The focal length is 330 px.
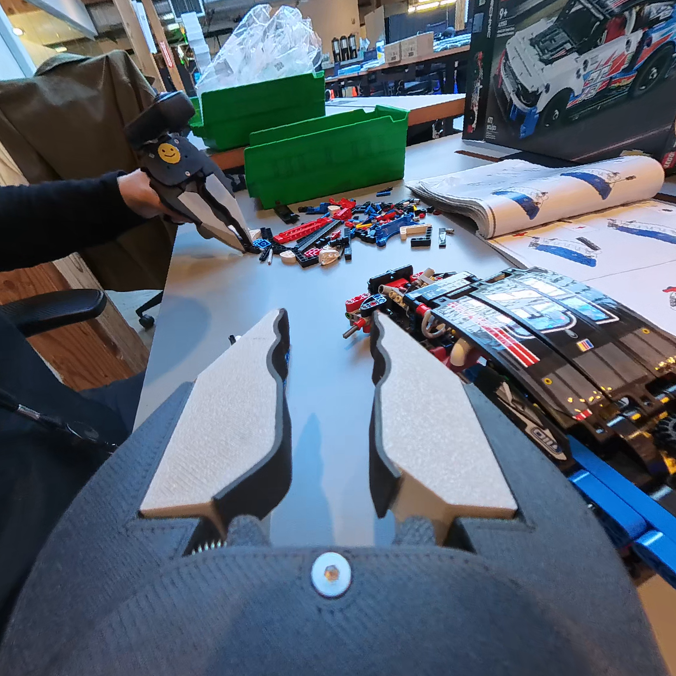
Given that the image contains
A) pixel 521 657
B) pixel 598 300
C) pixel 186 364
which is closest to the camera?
pixel 521 657

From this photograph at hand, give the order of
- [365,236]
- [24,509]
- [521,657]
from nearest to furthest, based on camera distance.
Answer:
[521,657] < [24,509] < [365,236]

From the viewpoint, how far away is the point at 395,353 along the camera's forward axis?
107 mm

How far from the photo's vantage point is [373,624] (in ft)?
0.144

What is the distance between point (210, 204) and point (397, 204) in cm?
26.7

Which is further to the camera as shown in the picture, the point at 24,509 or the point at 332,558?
the point at 24,509

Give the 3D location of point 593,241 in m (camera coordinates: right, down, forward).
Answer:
(0.246, -0.092, 0.330)

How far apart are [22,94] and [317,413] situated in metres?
1.288

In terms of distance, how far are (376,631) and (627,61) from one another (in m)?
0.656

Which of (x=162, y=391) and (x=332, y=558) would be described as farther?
(x=162, y=391)

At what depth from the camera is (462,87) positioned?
3.051 metres

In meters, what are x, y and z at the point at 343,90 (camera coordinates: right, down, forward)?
(0.046, -2.865, 3.935)

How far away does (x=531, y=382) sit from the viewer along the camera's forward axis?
5.48 inches

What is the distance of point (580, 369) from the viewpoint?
0.142 metres

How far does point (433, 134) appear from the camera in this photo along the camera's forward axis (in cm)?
84.6

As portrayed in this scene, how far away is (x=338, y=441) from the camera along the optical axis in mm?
206

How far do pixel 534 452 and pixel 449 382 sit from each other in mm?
27

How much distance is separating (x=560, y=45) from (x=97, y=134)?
1136 mm

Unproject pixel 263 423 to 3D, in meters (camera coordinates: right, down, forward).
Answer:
(-0.018, 0.021, 0.080)

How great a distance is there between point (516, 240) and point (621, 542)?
0.320 m

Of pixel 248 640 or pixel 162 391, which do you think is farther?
pixel 162 391

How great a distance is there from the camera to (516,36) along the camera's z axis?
1.917 ft

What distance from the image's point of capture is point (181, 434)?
76 mm
